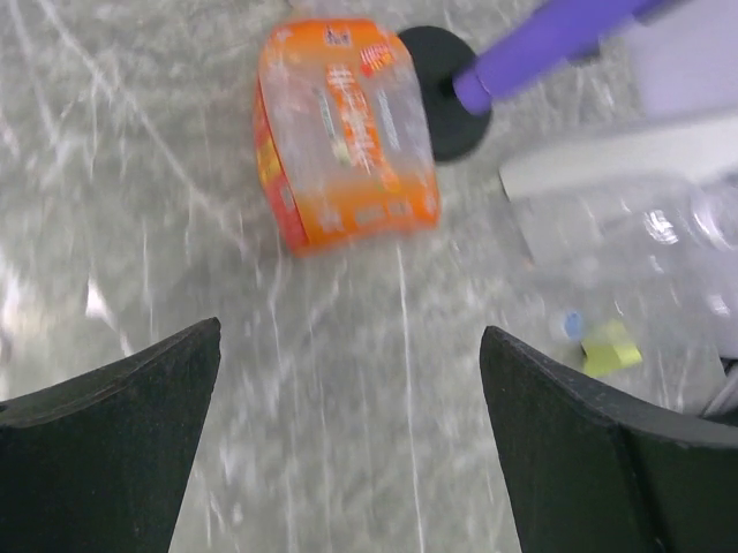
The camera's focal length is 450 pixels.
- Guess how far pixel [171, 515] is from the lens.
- 11.4 centimetres
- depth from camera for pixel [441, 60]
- 36.6 centimetres
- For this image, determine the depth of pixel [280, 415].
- 31.1 centimetres
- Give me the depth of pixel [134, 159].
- 27.5 centimetres
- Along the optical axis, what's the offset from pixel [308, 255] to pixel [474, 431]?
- 6.5 centimetres
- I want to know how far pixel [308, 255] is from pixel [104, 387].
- 23.9 centimetres
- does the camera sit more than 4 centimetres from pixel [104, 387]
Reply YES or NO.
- YES
